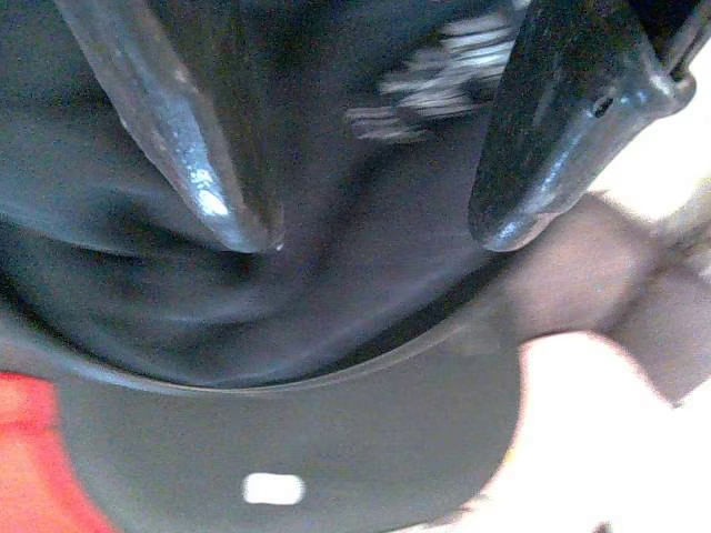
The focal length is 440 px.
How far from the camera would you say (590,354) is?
436 millimetres

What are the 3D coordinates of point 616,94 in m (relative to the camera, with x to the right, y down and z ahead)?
(0.034, -0.023, 0.058)

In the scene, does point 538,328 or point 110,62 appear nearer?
point 110,62

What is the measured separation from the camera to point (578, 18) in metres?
0.061

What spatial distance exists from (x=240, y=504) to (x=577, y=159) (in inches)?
12.20

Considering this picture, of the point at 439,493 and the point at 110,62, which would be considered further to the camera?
the point at 439,493

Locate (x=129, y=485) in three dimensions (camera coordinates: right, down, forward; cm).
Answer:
(-14.4, 13.6, 27.8)

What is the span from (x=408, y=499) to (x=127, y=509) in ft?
0.651

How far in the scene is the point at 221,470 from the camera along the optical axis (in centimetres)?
29.7

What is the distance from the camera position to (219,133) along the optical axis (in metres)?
0.063

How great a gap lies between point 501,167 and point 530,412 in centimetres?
37.9

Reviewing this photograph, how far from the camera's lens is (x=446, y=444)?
0.367m

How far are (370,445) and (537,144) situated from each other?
31.4 cm

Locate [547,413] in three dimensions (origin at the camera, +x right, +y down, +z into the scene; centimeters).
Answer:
(17.7, 13.2, 40.9)

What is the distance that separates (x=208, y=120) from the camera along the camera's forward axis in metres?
0.061

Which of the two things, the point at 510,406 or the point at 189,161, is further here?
the point at 510,406

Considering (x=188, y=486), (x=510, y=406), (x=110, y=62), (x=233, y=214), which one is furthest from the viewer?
(x=510, y=406)

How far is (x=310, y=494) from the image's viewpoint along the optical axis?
31.4 cm

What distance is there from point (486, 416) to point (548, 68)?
0.372m

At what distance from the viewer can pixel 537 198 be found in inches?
2.92

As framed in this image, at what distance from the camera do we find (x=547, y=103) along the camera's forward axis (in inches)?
2.59

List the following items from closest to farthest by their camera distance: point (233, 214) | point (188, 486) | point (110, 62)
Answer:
point (110, 62) < point (233, 214) < point (188, 486)

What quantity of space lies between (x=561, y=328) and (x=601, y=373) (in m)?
0.057
